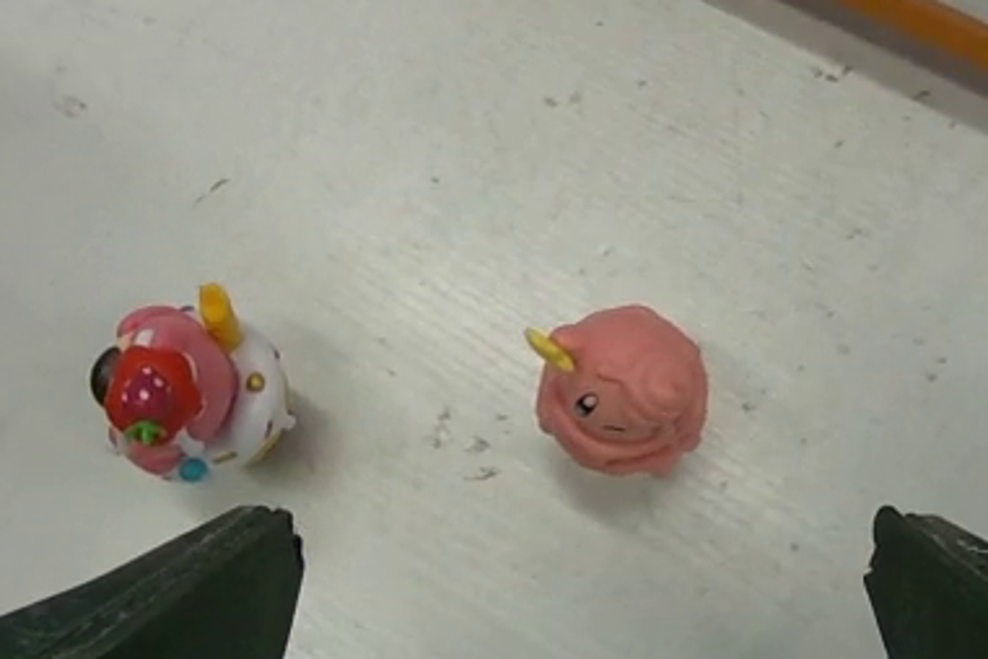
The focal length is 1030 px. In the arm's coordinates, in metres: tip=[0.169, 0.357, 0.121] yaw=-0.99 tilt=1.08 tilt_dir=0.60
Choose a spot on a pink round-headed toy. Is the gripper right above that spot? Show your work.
Pink round-headed toy: at (626, 380)
Going straight down, the gripper lands at: (588, 532)
Error right in the image ≈ 0.010 m
Error up in the image ≈ 0.027 m
Image right, in the arm's axes = (cos(yaw), sin(yaw)) = (cos(-0.99), sin(-0.99)) = (0.549, -0.836)
Image up, in the arm's axes = (-sin(yaw), cos(yaw)) = (0.836, 0.549)
Move = error right × image right + error up × image up = 0.010 × (0.549, -0.836) + 0.027 × (0.836, 0.549) = (0.028, 0.006) m
Goal = tip + move = (0.169, 0.357) + (0.028, 0.006) = (0.197, 0.363) m
Length of the move = √(0.028² + 0.006²) = 0.029 m
Lined up (within 0.02 m)? 0.029 ≥ 0.02, so no
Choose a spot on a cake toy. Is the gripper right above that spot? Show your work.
Cake toy: at (188, 387)
Going straight down, the gripper lands at: (588, 532)
Error right in the image ≈ -0.078 m
Error up in the image ≈ 0.025 m
Image right, in the arm's axes = (cos(yaw), sin(yaw)) = (cos(-0.99), sin(-0.99)) = (0.549, -0.836)
Image up, in the arm's axes = (-sin(yaw), cos(yaw)) = (0.836, 0.549)
Move = error right × image right + error up × image up = -0.078 × (0.549, -0.836) + 0.025 × (0.836, 0.549) = (-0.022, 0.079) m
Goal = tip + move = (0.169, 0.357) + (-0.022, 0.079) = (0.147, 0.436) m
Length of the move = √((-0.022)² + 0.079²) = 0.082 m
Lined up (within 0.02 m)? 0.082 ≥ 0.02, so no
